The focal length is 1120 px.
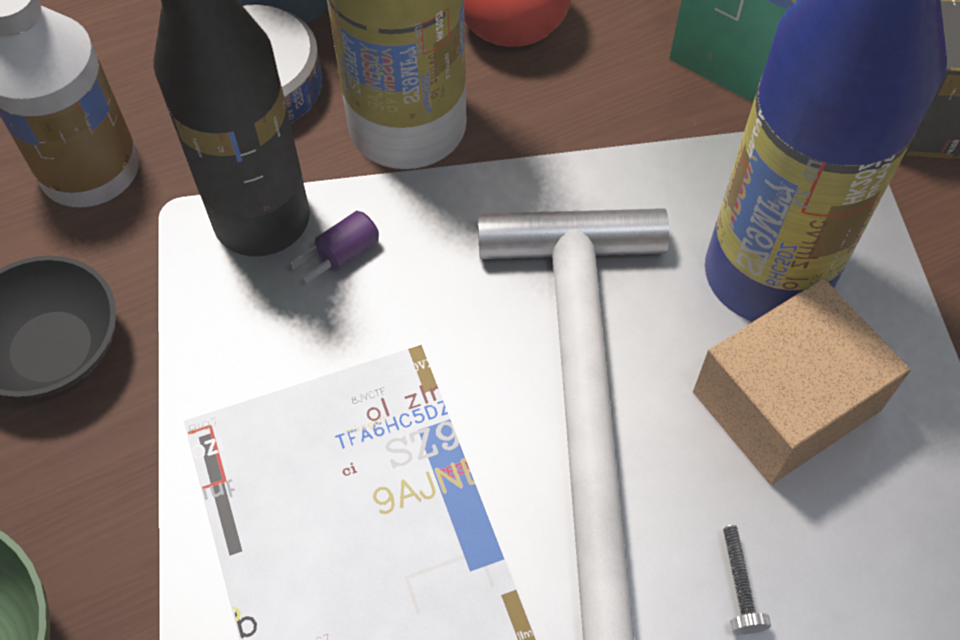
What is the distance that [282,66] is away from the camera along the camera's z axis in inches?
27.53

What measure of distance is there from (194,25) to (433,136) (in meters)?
0.192

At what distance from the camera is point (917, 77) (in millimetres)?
479

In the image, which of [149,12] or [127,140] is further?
[149,12]

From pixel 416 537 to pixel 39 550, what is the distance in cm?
19.6

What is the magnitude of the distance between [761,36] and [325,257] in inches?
11.62

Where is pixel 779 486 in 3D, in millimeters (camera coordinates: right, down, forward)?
(159, 89, 598)

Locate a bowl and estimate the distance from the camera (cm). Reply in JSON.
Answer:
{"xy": [51, 324], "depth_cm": 64.4}

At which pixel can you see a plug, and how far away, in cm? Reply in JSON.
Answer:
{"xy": [341, 243], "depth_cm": 65.3}

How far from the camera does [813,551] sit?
580 millimetres

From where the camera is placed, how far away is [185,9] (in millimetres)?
516

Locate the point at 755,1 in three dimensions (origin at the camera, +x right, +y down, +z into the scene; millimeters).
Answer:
(163, -188, 664)

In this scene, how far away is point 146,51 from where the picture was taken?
0.752 meters

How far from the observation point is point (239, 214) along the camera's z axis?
0.633 meters

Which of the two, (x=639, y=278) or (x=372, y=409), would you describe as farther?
(x=639, y=278)

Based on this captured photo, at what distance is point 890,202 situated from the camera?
68.9 cm

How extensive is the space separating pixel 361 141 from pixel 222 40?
17.2 centimetres

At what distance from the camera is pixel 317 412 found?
608 mm

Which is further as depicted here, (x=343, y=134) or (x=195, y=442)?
(x=343, y=134)
